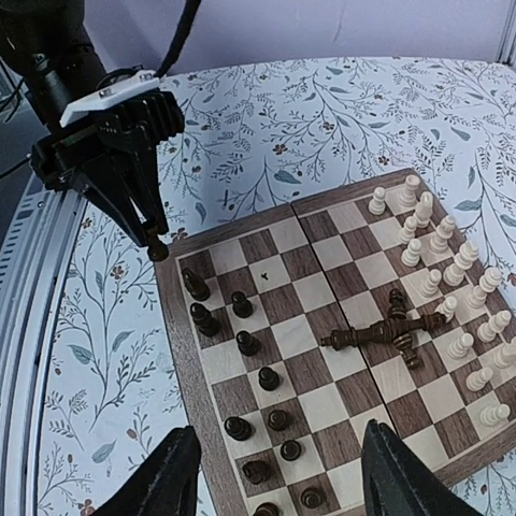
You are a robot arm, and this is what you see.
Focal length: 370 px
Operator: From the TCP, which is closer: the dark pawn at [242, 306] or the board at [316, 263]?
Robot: The dark pawn.
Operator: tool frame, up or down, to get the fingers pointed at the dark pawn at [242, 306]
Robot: Down.
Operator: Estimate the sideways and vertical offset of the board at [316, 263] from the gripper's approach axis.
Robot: 0.037 m to the right, 0.055 m down.
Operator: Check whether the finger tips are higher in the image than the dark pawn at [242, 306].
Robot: No.
